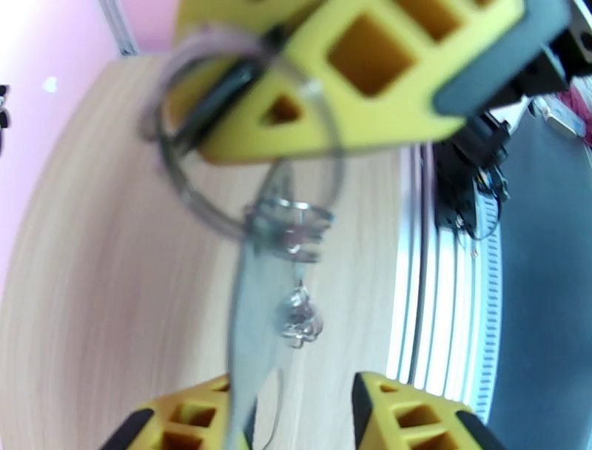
<question>At what distance from the camera does the spot at pixel (x=103, y=89) appear? No need to be exact.</question>
<answer>approximately 54 centimetres</answer>
<question>How far does the spot at pixel (x=217, y=254) lie from the point of view of this shot? No need to be exact.</question>
<answer>approximately 39 centimetres</answer>
<question>How far away from the viewer does the spot at pixel (x=440, y=210) sit? No need to be exact.</question>
<answer>approximately 42 centimetres</answer>
<question>am i right that the spot at pixel (x=370, y=387) is further from camera than the spot at pixel (x=534, y=144)
Return a boolean.</question>
<answer>false</answer>
